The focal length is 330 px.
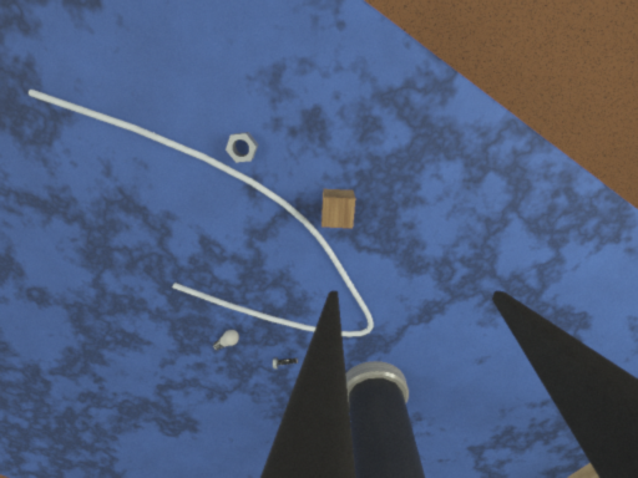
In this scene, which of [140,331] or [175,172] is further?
[140,331]

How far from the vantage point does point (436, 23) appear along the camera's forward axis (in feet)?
3.245

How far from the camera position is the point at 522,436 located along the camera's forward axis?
500 millimetres

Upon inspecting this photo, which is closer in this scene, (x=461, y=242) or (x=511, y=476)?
(x=461, y=242)

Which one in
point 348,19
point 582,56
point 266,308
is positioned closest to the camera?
point 348,19

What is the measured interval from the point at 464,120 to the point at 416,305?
0.707 ft

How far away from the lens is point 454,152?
1.078ft

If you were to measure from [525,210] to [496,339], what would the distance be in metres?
0.174

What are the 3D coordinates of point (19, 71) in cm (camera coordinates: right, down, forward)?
(-27.6, -15.4, 30.5)

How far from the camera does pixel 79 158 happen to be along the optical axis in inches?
13.27

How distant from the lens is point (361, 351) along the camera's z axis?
1.432 ft

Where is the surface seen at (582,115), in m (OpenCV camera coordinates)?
(0.867, -0.408, 1.088)

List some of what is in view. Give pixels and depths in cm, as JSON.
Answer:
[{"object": "bolt", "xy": [283, 361], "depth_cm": 43.3}, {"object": "cube", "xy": [338, 208], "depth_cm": 32.2}, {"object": "nut", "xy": [233, 149], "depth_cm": 32.1}, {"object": "bulb", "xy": [227, 340], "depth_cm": 40.8}]

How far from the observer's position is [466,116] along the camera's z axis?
315mm

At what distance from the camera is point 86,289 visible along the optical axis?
1.322ft

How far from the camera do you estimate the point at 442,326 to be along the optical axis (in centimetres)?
41.8

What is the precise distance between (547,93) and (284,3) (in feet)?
3.697

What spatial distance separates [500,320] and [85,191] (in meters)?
0.502
